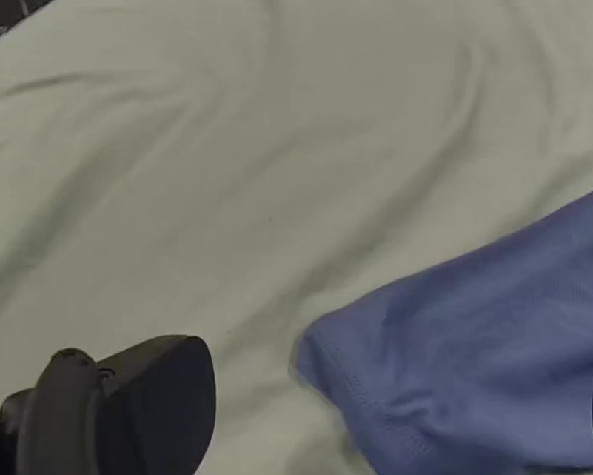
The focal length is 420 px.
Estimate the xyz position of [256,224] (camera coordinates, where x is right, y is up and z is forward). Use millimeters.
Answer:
(-20, 6, 209)

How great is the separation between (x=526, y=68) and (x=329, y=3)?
0.209 meters

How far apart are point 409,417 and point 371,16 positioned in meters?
0.339

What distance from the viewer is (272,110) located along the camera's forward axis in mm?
264

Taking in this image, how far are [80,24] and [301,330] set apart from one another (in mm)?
450

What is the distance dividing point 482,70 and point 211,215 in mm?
220

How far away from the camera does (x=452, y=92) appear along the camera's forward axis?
259 millimetres

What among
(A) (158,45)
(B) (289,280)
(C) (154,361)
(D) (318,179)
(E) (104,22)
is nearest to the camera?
(C) (154,361)

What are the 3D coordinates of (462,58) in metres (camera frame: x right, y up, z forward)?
(0.126, 0.138, 0.286)

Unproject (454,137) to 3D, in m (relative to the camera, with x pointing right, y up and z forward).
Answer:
(0.093, 0.058, 0.231)

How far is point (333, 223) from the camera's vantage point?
0.204m

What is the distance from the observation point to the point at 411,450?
0.133 meters

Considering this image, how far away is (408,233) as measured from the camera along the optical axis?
19.5 cm

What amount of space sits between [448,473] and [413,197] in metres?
0.132

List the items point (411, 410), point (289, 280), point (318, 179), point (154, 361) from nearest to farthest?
point (154, 361), point (411, 410), point (289, 280), point (318, 179)

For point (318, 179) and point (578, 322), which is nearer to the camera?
point (578, 322)

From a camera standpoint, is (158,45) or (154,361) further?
(158,45)

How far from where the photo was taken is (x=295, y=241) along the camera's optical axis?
20.1 centimetres

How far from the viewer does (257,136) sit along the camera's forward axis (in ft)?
0.819

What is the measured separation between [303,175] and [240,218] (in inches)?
1.65

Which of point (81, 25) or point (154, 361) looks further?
point (81, 25)

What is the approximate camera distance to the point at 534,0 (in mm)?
359

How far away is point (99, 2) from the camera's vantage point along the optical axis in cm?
46.4
